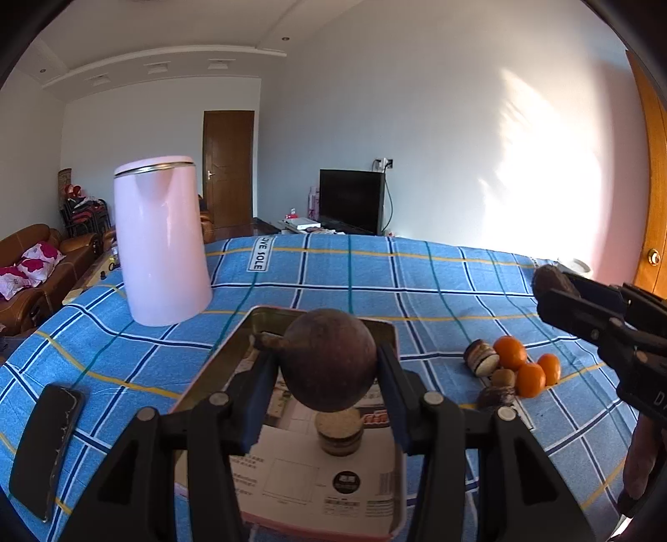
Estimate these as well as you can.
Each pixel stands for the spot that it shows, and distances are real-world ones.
What is the distance between pixel (285, 227) and pixel (431, 123), measured point to point?
around 1642 mm
What is the distance between pixel (427, 376) and pixel (507, 260), measured point to point?
around 401 mm
What is the distance between pixel (255, 231) and pixel (445, 81), measured point to point?
around 3418 mm
What is the distance between the camera and pixel (285, 227)?
around 2426 mm
Depth reading at pixel (507, 260)?
around 457 mm
Looking at this photo, is pixel (389, 455) or pixel (431, 123) farther from where the picture was taken?
pixel (431, 123)
